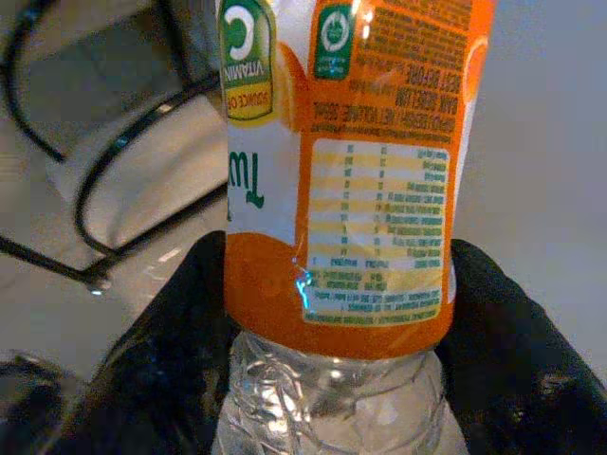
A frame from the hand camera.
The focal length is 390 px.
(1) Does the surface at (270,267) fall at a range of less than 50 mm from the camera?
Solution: No
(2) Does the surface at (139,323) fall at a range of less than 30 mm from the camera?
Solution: No
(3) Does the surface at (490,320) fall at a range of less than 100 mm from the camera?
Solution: Yes
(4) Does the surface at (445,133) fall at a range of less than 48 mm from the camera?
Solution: No
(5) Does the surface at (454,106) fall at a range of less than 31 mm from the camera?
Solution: No
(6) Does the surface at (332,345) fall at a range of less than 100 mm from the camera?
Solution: Yes
